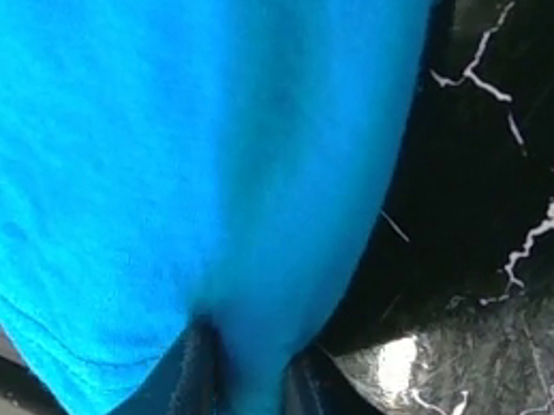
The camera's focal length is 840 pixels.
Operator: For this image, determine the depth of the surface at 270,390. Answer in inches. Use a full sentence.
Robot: Looking through the camera, the surface at 270,390 is about 5.4 inches away.
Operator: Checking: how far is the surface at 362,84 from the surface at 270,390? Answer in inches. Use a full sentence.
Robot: Measured point to point, the surface at 362,84 and the surface at 270,390 are 2.3 inches apart.
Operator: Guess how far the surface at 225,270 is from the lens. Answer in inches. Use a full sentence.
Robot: In camera coordinates, the surface at 225,270 has a depth of 5.1 inches.
